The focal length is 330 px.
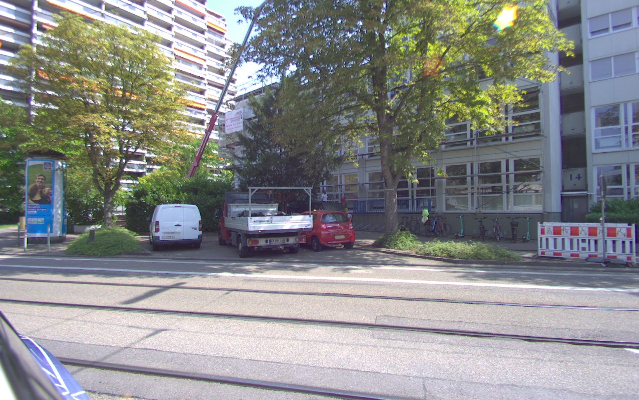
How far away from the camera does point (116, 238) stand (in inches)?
475

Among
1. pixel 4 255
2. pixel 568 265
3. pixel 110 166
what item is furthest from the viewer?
pixel 110 166

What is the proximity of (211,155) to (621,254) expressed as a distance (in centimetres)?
5108

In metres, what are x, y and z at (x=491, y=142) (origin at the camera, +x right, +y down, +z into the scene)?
(10.02, -3.09, 18.80)

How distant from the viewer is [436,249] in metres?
9.92

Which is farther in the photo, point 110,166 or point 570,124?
point 570,124

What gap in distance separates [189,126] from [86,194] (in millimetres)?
9209

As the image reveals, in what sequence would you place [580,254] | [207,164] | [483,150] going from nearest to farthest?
[580,254] < [483,150] < [207,164]

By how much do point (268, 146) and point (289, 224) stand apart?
28.9 ft

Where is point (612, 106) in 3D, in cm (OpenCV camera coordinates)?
(1958, -589, 2183)

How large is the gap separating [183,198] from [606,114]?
29248 mm

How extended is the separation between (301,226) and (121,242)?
6721mm

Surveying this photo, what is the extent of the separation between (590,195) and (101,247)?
27124 mm

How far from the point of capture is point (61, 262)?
956cm

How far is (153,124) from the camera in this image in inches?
558

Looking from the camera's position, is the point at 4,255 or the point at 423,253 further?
the point at 4,255

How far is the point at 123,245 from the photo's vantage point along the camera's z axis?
1177cm

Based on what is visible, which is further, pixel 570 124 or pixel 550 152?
pixel 570 124

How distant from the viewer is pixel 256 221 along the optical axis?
32.0 feet

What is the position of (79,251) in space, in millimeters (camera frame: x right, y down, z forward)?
(-8343, 1821, 11804)

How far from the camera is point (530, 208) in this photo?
1759 cm

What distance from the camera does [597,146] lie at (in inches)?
857

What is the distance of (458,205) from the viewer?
1993cm
